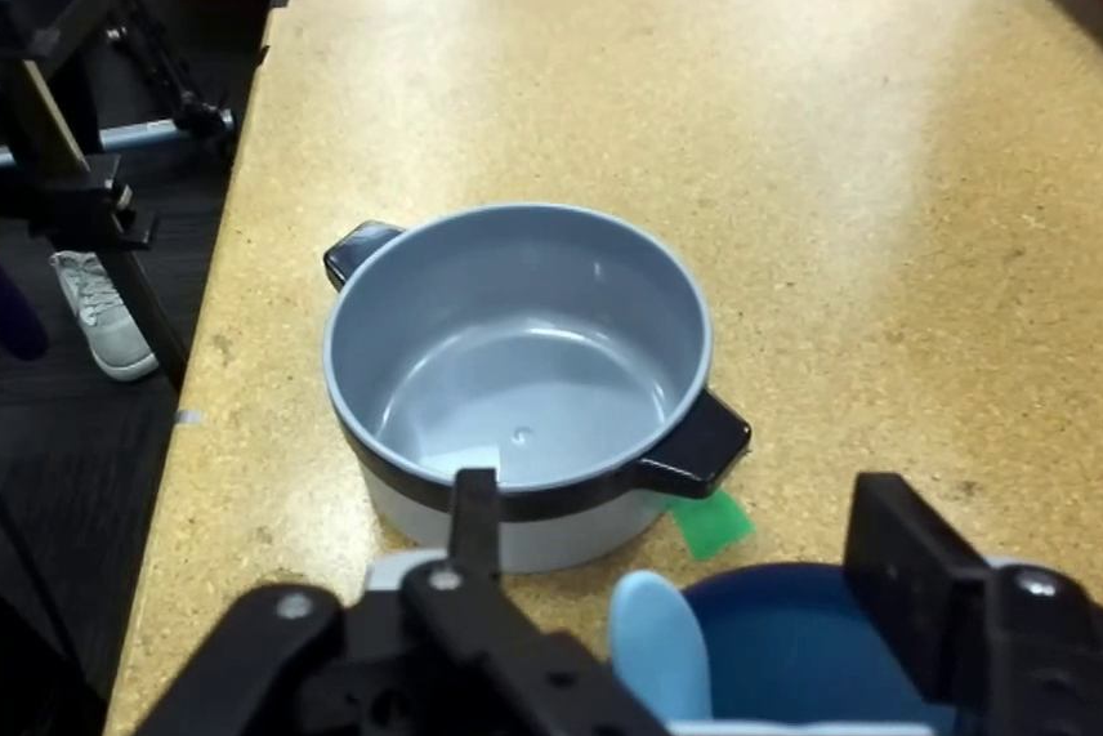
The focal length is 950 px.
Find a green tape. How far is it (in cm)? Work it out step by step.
Position in the image: (711, 520)
Endpoints: (682, 534), (739, 505)
Size in pixels = √((739 − 682)² + (534 − 505)²) = 64 px
Actual size ≈ 2.2 cm
Distance from the camera = focal length × actual size ÷ size in pixels = 950 × 2.2 ÷ 64 = 32.7 cm
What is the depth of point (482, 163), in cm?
45.2
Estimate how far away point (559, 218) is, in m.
0.338
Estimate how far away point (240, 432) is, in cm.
35.4
